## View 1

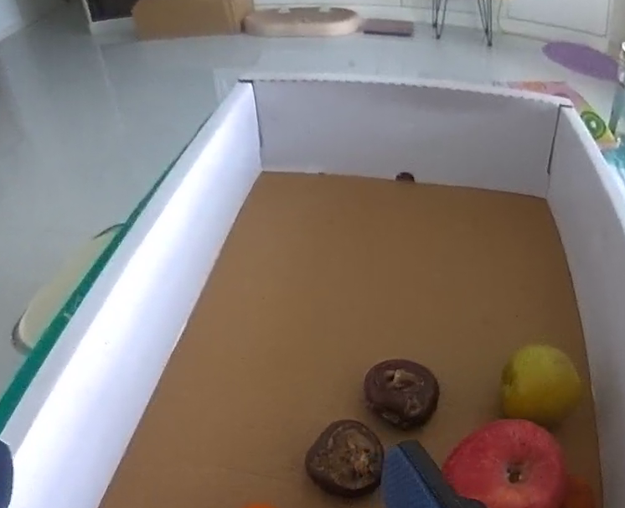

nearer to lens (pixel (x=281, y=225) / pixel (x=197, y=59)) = pixel (x=281, y=225)
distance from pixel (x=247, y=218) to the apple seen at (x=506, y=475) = 30.6 cm
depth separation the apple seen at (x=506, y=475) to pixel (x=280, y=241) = 20.8 cm
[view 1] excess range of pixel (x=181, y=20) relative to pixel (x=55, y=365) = 235.9 cm
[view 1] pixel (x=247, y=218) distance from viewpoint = 44.8 cm
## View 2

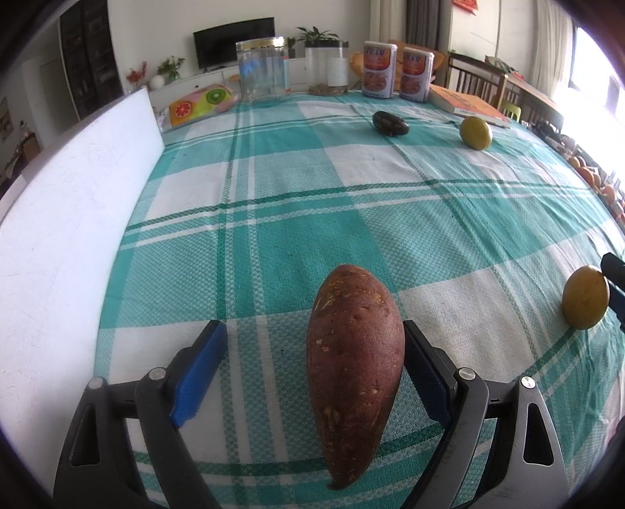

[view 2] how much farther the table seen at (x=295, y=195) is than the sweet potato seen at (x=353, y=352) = 10.8 cm
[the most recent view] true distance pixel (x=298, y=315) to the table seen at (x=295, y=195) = 9.9 cm
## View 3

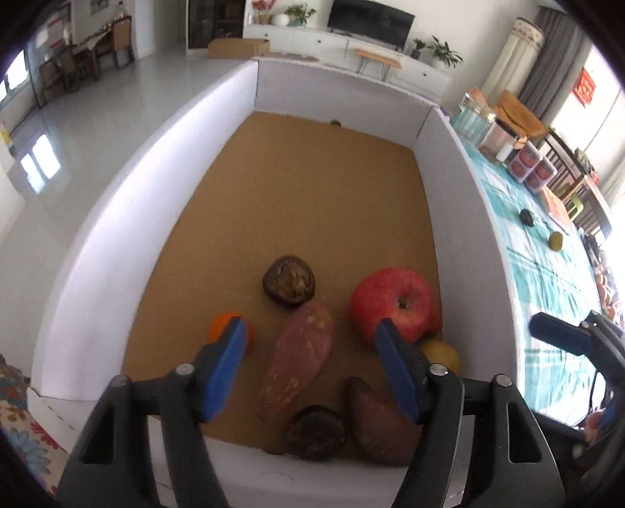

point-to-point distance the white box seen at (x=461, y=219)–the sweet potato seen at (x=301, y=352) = 19.8 cm
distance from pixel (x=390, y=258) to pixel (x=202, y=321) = 19.0 cm
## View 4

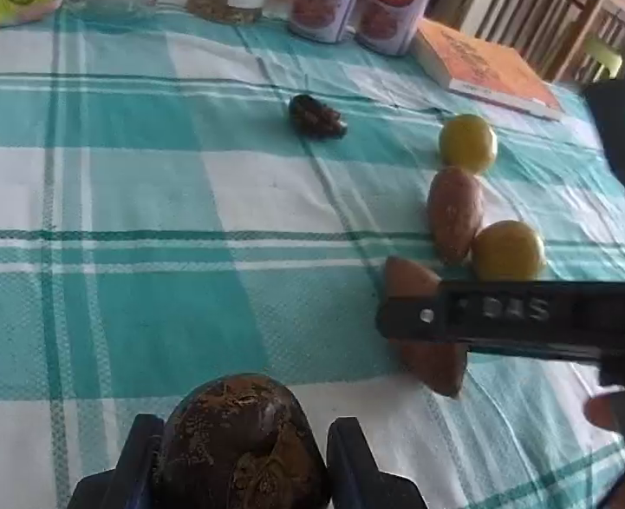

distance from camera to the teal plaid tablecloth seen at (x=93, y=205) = 27.7 cm
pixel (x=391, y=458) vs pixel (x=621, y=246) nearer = pixel (x=391, y=458)
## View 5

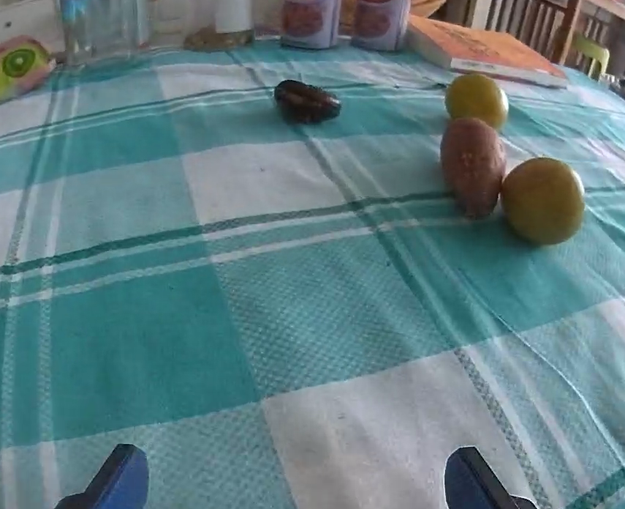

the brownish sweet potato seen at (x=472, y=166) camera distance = 23.3 cm
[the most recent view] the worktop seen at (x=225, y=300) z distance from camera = 17.9 cm
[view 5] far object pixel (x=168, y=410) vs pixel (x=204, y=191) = pixel (x=204, y=191)
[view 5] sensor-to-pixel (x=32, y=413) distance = 13.0 cm
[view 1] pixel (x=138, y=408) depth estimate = 28.8 cm
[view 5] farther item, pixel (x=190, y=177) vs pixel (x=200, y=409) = pixel (x=190, y=177)
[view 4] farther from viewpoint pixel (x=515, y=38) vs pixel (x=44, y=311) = pixel (x=515, y=38)
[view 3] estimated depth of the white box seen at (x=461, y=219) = 20.7 cm
